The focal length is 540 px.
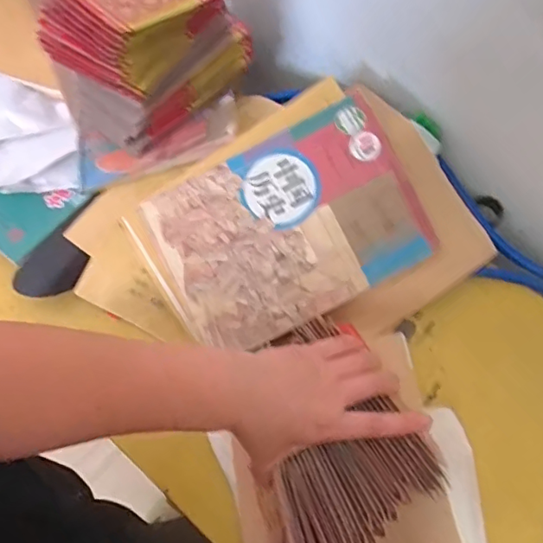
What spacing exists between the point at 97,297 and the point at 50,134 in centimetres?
21.1

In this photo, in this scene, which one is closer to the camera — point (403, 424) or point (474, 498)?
point (403, 424)

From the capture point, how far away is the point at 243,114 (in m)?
0.59

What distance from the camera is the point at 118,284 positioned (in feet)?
1.85

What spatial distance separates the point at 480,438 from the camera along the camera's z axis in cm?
52.5

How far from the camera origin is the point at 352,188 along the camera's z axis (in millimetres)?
539

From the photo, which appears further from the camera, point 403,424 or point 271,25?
point 271,25

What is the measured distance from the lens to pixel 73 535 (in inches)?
19.26

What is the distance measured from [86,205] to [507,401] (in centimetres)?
48.7

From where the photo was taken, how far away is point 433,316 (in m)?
0.56

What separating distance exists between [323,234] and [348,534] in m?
0.27

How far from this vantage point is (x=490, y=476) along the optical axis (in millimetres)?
509

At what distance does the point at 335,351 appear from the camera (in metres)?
0.43

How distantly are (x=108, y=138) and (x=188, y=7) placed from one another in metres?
0.18

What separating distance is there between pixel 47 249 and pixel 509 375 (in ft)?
1.65

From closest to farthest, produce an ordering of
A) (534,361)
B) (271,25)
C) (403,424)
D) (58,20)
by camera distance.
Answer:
(403,424) → (58,20) → (534,361) → (271,25)

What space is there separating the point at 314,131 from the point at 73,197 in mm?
290

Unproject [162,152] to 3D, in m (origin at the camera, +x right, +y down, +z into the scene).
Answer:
(-0.119, -0.129, 0.588)

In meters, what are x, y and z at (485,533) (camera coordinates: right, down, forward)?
(0.193, 0.235, 0.486)

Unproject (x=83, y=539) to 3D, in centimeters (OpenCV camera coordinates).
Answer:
(-17.1, 24.5, 49.2)

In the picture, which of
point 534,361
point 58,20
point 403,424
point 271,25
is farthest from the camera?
point 271,25

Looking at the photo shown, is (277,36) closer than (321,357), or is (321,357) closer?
(321,357)

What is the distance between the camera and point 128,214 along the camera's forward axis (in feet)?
1.90
